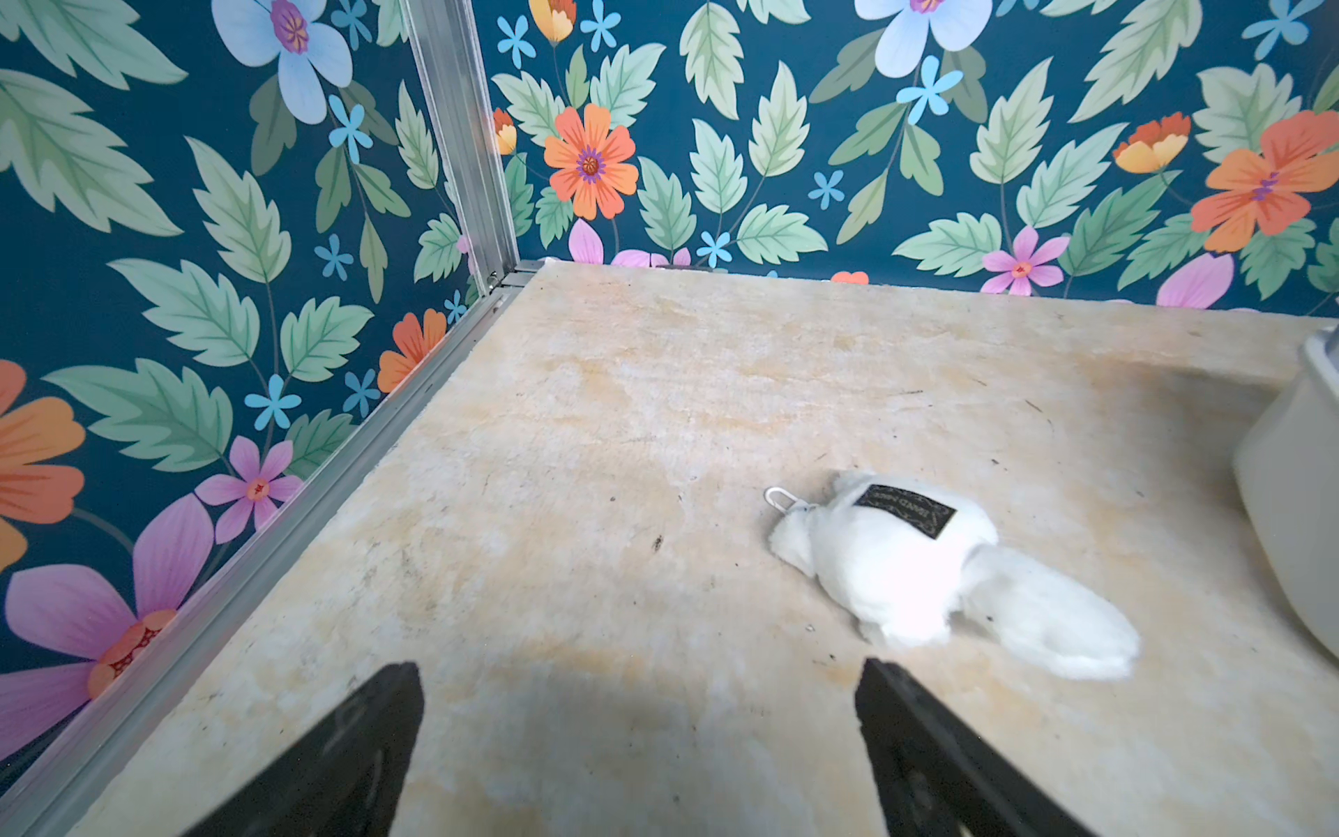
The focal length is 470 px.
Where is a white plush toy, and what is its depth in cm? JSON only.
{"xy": [927, 572], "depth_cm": 16.0}
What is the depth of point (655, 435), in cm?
27.2
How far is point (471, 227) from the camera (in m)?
0.440
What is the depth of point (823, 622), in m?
0.187
